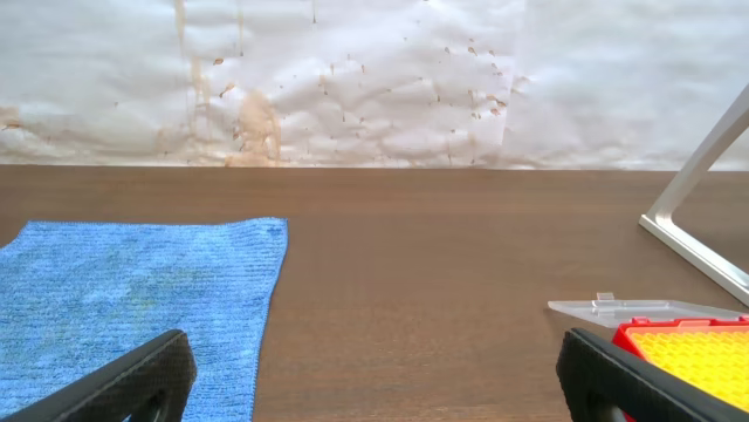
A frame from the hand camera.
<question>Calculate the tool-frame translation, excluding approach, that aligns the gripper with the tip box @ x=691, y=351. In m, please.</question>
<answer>Right by 0.209 meters / down by 0.121 meters.</answer>
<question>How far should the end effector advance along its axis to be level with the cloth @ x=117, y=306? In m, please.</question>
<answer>0.174 meters.</answer>
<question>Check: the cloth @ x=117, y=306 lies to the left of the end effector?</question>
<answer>Yes.</answer>
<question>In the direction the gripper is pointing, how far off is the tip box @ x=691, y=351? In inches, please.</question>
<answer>5.0 inches.</answer>
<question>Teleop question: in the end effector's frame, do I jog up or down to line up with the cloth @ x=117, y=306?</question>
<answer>Down.</answer>
